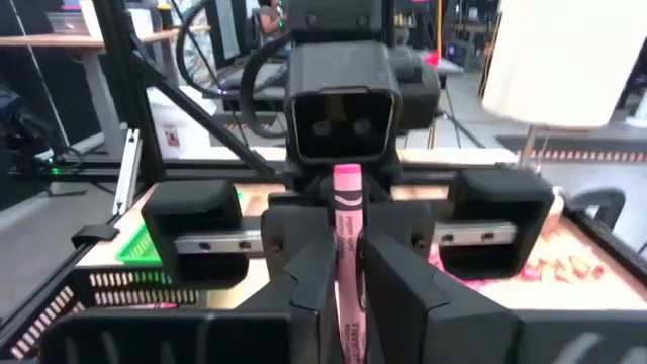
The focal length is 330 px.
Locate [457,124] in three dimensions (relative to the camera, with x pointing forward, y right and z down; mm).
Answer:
(3150, 1314, -567)

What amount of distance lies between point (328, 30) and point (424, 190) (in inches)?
18.68

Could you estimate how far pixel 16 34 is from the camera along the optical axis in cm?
208.6

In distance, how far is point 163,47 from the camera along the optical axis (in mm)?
2576

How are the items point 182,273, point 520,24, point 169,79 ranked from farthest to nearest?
point 169,79 → point 520,24 → point 182,273

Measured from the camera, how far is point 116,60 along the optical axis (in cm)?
51.6

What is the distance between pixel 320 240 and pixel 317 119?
0.072 metres

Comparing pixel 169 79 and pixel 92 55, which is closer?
pixel 169 79

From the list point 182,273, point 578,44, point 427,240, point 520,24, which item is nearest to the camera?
point 427,240

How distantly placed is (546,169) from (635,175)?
605mm

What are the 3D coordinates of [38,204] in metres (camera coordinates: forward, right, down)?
(2.035, -1.771, 0.132)

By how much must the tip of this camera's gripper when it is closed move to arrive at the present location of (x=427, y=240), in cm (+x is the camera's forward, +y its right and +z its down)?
(3.6, 3.7, 0.7)

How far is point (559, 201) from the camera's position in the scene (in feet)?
1.658

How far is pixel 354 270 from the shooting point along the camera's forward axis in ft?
0.328

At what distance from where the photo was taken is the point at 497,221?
0.538 ft

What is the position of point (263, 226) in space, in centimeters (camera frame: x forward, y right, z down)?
(14.4, -2.5, 1.9)

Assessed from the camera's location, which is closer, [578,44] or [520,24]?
[578,44]

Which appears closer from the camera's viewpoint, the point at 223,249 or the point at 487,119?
the point at 223,249

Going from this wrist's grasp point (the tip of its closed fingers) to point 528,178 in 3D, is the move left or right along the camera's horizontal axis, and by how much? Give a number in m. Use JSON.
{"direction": "right", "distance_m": 0.086}

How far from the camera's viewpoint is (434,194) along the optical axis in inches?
23.26

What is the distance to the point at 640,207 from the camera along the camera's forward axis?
2.016 m

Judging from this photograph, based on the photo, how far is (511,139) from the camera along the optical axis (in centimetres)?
300.9

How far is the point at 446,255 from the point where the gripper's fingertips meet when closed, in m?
0.099

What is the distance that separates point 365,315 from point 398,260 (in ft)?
0.112

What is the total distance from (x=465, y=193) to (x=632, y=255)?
439 millimetres

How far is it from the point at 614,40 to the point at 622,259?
0.273 metres

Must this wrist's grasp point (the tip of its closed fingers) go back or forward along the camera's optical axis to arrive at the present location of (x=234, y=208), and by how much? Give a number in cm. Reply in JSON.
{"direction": "forward", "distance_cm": 5.6}
